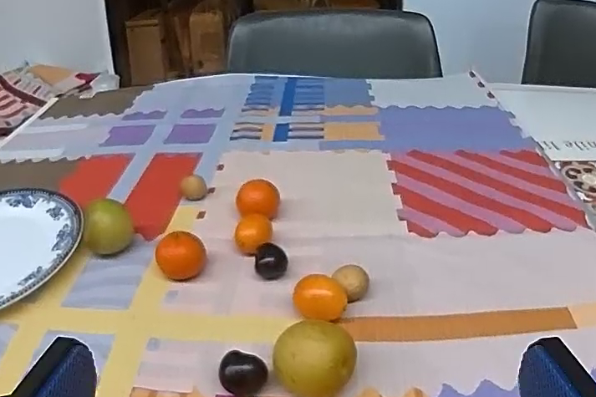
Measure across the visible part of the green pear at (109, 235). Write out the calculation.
Actual span ≈ 4.9 cm
Edge pixels: (109, 198), (109, 257)
Span in pixels = 257 - 198 = 59 px
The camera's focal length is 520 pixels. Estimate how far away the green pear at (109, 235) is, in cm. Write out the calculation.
Depth = focal length × actual span / span in pixels = 520 × 4.9 / 59 = 43.2 cm
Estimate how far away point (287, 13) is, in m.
0.858
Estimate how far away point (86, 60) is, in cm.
172.6
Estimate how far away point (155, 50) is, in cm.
147.8
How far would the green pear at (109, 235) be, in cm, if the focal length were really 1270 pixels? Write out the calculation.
Depth = focal length × actual span / span in pixels = 1270 × 4.9 / 59 = 105.5 cm
